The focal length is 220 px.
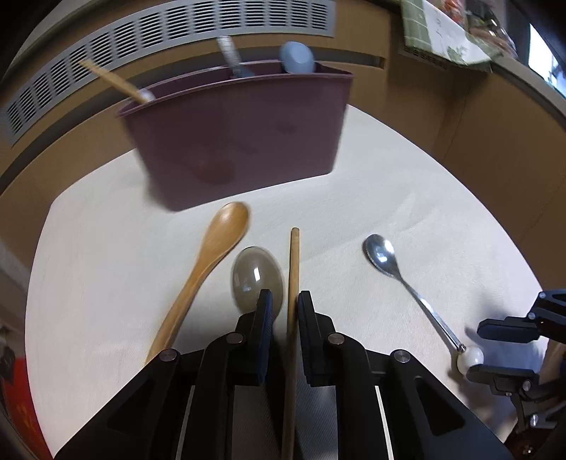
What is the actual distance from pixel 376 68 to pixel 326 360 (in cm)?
51.1

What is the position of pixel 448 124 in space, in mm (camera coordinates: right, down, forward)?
(591, -412, 531)

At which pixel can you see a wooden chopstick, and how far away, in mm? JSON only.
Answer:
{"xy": [293, 268], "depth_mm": 145}

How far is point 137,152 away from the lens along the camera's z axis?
0.124 meters

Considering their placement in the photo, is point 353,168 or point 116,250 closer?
point 116,250

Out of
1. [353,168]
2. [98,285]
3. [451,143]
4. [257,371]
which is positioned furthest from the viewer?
[451,143]

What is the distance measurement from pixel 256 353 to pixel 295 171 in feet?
0.527

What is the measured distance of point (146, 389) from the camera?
48 millimetres

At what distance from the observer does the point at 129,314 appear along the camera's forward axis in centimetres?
12.2

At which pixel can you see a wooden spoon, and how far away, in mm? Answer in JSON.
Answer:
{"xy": [209, 262], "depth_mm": 144}

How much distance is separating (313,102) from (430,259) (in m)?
0.156

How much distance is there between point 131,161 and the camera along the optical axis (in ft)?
0.787

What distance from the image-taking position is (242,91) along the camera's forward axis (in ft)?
0.382

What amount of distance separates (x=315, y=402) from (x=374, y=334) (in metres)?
0.056

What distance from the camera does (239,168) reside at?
169 millimetres

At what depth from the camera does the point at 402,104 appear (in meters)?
0.426

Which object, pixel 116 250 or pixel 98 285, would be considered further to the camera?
pixel 116 250

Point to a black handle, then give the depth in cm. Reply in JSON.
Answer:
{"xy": [276, 387], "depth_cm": 10.1}

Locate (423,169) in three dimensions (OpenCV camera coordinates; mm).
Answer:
(181, -91, 230)

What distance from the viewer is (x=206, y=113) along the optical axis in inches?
4.74
